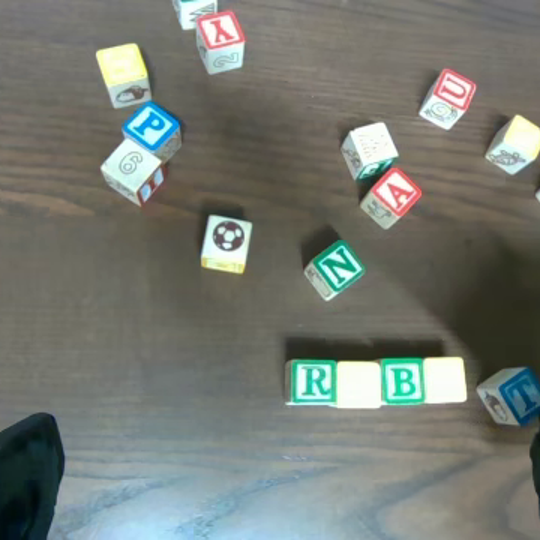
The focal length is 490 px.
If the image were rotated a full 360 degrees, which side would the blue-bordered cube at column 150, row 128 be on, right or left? Left.
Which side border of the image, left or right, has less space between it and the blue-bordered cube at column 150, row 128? Left.
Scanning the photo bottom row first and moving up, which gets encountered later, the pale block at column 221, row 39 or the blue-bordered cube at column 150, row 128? The pale block.
